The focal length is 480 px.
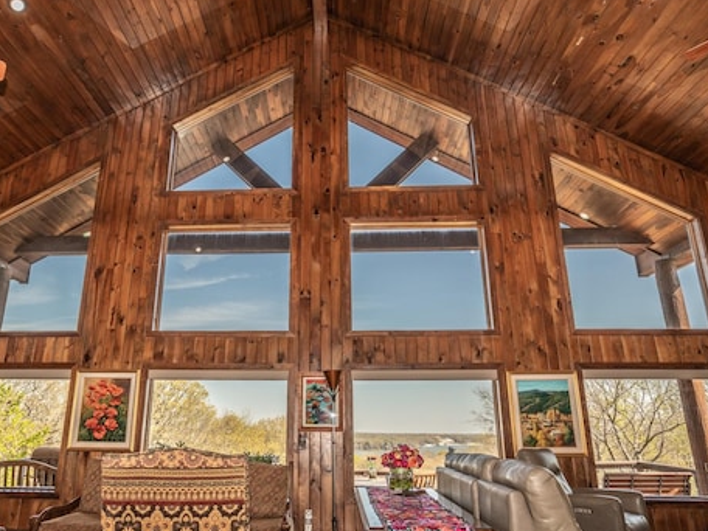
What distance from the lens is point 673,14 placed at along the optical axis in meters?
5.33

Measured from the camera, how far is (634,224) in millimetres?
6726

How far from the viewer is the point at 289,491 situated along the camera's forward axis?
16.4 feet

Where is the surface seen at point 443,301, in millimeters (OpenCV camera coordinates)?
(1110, 474, 6185)

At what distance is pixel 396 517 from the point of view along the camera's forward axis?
2.78 metres

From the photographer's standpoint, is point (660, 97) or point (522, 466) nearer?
point (522, 466)

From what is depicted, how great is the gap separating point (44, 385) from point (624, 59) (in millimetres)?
8137

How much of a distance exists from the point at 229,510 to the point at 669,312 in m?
6.19

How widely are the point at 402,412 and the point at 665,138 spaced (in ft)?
15.9

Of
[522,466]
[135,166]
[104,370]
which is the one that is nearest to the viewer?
[522,466]

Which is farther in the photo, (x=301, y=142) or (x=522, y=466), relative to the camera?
(x=301, y=142)

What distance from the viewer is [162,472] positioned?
74.7 inches

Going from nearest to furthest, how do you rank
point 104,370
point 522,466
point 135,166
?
point 522,466 < point 104,370 < point 135,166

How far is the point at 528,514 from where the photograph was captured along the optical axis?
2.53 meters

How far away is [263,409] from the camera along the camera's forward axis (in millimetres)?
5639

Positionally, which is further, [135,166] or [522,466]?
[135,166]

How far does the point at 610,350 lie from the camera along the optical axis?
6018mm

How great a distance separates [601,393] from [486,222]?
8.33 feet

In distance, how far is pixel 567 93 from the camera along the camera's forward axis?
6.78 metres

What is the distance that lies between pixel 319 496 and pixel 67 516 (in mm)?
2556

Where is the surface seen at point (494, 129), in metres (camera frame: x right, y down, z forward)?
(1.95, -1.91, 7.09)

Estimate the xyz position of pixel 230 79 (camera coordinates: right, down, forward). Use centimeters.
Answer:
(-189, -280, 723)

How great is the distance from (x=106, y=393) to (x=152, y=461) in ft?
13.8
